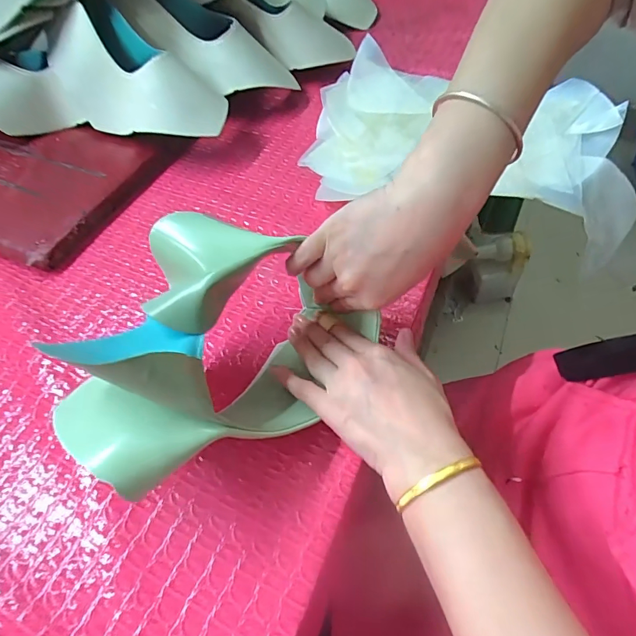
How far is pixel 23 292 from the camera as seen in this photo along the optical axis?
0.395 m

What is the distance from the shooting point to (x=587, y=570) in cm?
30.2

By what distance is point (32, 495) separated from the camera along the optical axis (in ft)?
0.953

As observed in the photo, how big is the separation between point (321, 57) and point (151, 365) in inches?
22.06

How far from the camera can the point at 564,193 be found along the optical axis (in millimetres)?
424

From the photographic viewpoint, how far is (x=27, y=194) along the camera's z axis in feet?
1.468

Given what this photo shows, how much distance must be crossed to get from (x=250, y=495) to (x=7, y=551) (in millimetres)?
155

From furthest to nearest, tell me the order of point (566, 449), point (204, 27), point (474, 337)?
point (474, 337), point (204, 27), point (566, 449)

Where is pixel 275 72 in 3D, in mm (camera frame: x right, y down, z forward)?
(-55, -318, 550)

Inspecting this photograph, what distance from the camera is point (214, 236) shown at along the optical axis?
0.908ft

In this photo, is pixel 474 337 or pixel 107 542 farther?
pixel 474 337

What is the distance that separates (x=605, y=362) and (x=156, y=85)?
0.523 meters

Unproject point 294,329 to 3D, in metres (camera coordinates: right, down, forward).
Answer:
(-0.018, 0.009, 0.338)

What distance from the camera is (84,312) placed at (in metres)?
0.380

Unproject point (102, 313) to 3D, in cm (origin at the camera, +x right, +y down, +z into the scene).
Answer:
(-19.1, -0.4, 37.8)

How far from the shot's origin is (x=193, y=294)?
0.260 metres

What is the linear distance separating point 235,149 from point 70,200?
189 millimetres

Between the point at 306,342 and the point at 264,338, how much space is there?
0.042m

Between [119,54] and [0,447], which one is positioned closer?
[0,447]

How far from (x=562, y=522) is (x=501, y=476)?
0.059 m

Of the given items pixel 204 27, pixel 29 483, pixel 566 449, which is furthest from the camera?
pixel 204 27

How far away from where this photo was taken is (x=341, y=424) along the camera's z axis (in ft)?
0.890

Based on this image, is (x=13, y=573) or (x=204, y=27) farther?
(x=204, y=27)
